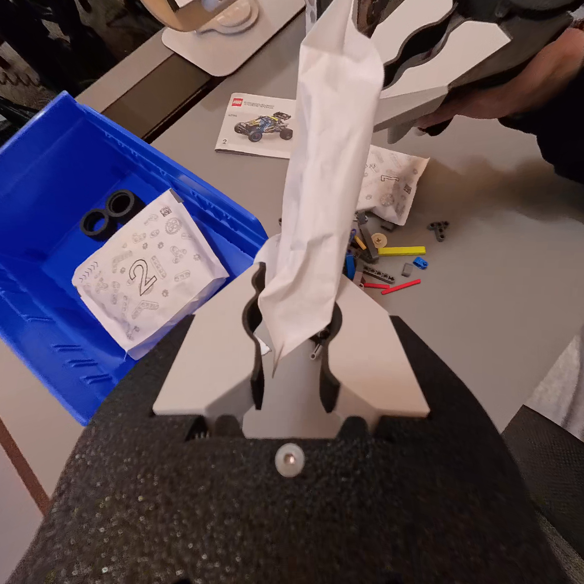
Estimate how far from the lens the blue bin at (x=47, y=331) is.
Answer:
The blue bin at (x=47, y=331) sits about 24.1 cm away.
Distance, the white paper bag at (x=325, y=177) to the blue bin at (x=47, y=331)?
Answer:
roughly 30.6 cm
If you measured from the camera, how much farther would the instruction booklet at (x=256, y=126) be than the sealed numbered bag at (x=142, y=275)?
Answer:
by 9.4 cm
Which lies at a shorter distance from the camera: the white paper bag at (x=325, y=177) or the table at (x=474, y=331)?
Answer:
Going with the white paper bag.
How much distance separates the camera from the spot at pixel (x=559, y=4)?
Answer:
It's about 12.9 cm away.
how far away is the spot at pixel (x=72, y=80) from the camera in this shot
Answer:
Estimated at 55.8 cm.
Relative to the camera, is the emptied bag at (x=391, y=186) farther off than the spot at pixel (x=544, y=15)? Reply YES or NO.
Answer:
YES
Any idea how far the sealed numbered bag at (x=142, y=275) is from the instruction booklet at (x=256, y=126)?
Answer:
26.8 cm
